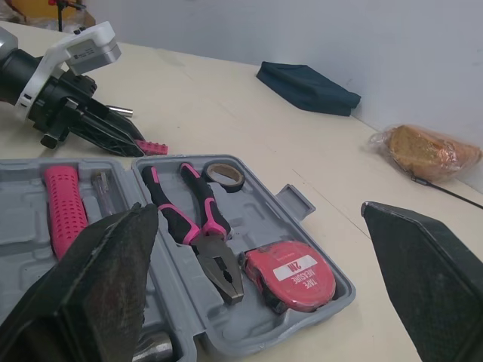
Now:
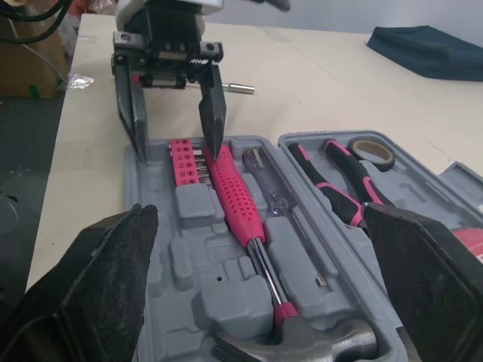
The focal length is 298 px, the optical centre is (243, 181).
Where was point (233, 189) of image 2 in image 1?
[65, 212]
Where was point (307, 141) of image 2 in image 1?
[164, 164]
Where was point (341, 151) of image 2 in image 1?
[192, 174]
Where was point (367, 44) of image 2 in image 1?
[256, 76]
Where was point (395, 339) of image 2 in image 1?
[189, 346]
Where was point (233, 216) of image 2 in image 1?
[58, 240]
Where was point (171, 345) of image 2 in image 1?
out of view
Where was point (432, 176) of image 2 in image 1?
[271, 196]
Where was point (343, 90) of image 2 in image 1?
[221, 117]
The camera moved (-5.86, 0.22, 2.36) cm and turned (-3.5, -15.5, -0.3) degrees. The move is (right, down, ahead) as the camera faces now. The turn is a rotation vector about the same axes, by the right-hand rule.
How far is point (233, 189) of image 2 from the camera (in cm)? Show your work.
In image 1: (65, 212)
Lens distortion: small
Corrected for the turn = (65, 212) rotated by (3.5, 15.5, 0.3) degrees = (162, 191)
Disparity in x = 162 − 233 = -71 px
Pixels from centre = 162 − 243 = -81 px
Depth = (focal length × move right − pixels from centre × move ahead) ÷ disparity = (298 × (-5.86) − (-81) × 2.36) ÷ (-71) = (-1746.28 − (-191.16)) ÷ (-71) = -1555.12 ÷ (-71) = 21.9 cm
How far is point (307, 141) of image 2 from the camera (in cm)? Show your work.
In image 1: (164, 164)
Lens distortion: small
Corrected for the turn = (164, 164) rotated by (3.5, 15.5, 0.3) degrees = (246, 146)
Disparity in x = 246 − 307 = -61 px
Pixels from centre = 246 − 243 = 3 px
Depth = (focal length × move right − pixels from centre × move ahead) ÷ disparity = (298 × (-5.86) − 3 × 2.36) ÷ (-61) = (-1746.28 − 7.08) ÷ (-61) = -1753.36 ÷ (-61) = 28.7 cm
